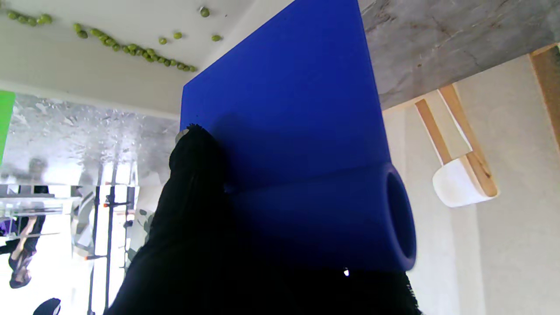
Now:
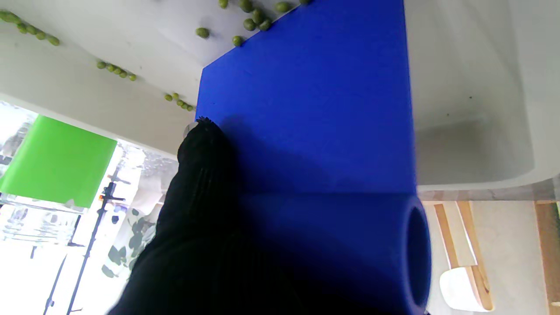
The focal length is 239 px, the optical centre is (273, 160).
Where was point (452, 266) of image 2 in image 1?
[444, 161]
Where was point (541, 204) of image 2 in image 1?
[538, 54]
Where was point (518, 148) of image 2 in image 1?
out of view
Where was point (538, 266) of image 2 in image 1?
[545, 126]
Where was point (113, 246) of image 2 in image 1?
[130, 249]
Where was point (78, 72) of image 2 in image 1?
out of view
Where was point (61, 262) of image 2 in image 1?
[90, 276]
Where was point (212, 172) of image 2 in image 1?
on the gripper
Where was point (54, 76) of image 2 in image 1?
out of view
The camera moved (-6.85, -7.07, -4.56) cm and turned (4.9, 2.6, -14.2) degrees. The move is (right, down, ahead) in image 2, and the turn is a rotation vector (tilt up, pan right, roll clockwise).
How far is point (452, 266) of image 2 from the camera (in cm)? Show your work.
Same point in image 1: (444, 161)
Lens distortion: small
With the camera's turn undone = (444, 161) rotated by (-4.9, -2.6, 14.2) degrees = (422, 221)
Parallax in y = 221 - 266 = -45 px
Pixels from centre = 221 - 160 = 61 px
Depth = (focal length * move down - pixels from centre * move ahead) / parallax = (239 * (-7.07) - 61 * (-4.56)) / (-45) = (-1689.73 - (-278.16)) / (-45) = -1411.57 / (-45) = 31.4 cm
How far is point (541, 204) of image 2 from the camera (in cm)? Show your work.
Same point in image 1: (538, 54)
Lens distortion: too large to triangulate
Depth by eye ~ 28.3 cm
